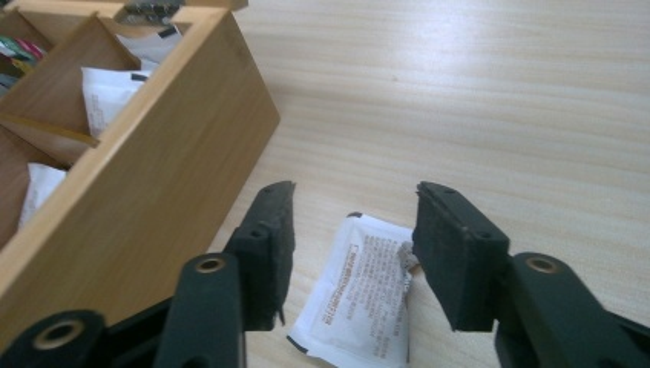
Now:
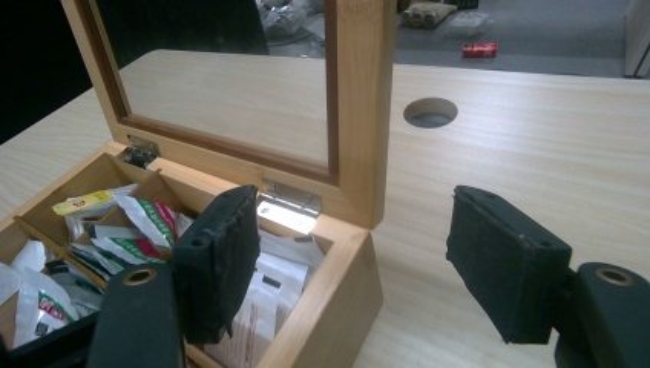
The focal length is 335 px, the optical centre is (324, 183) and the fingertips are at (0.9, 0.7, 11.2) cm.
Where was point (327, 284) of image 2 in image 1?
[182, 54]
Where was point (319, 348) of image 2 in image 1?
[184, 120]
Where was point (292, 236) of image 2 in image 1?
[156, 32]
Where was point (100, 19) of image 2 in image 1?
out of view
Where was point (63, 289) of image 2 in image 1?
out of view
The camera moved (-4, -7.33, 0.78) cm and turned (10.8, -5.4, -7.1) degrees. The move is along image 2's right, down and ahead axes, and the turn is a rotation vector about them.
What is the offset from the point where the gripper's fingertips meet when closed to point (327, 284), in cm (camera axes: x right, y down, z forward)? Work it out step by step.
Match in image 1: (182, 54)
Lens distortion: small
Without the rotation = (182, 54) rotated by (-10.8, 5.4, 7.1) degrees = (236, 112)
Shift in y = 112 − 284 = -172 px
Pixels from centre = 112 − 183 = -71 px
Depth = (focal length × move down − pixels from centre × move ahead) ÷ shift = (335 × (-7.33) − (-71) × 0.78) ÷ (-172) = (-2455.55 − (-55.38)) ÷ (-172) = -2400.17 ÷ (-172) = 14.0 cm
Right of the camera = (x − centre x) × depth ÷ focal length = (327 − 324) × 14.0 ÷ 335 = 0.1 cm
Down from the camera = (y − centre y) × depth ÷ focal length = (284 − 183) × 14.0 ÷ 335 = 4.2 cm
Offset = (right, down, depth) − fingertips = (0.1, 4.2, 14.0) − (0.9, 0.7, 11.2) = (-0.8, 3.5, 2.8) cm
Between the fingers? no
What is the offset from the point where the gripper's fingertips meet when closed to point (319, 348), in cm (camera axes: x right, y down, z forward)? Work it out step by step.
Match in image 1: (184, 120)
Lens distortion: small
Without the rotation = (184, 120) rotated by (-10.8, 5.4, 7.1) degrees = (227, 171)
Shift in y = 171 − 348 = -177 px
Pixels from centre = 171 − 183 = -12 px
Depth = (focal length × move down − pixels from centre × move ahead) ÷ shift = (335 × (-7.33) − (-12) × 0.78) ÷ (-177) = (-2455.55 − (-9.36)) ÷ (-177) = -2446.19 ÷ (-177) = 13.8 cm
Right of the camera = (x − centre x) × depth ÷ focal length = (319 − 324) × 13.8 ÷ 335 = -0.2 cm
Down from the camera = (y − centre y) × depth ÷ focal length = (348 − 183) × 13.8 ÷ 335 = 6.8 cm
Offset = (right, down, depth) − fingertips = (-0.2, 6.8, 13.8) − (0.9, 0.7, 11.2) = (-1.1, 6.1, 2.6) cm
Between the fingers? no
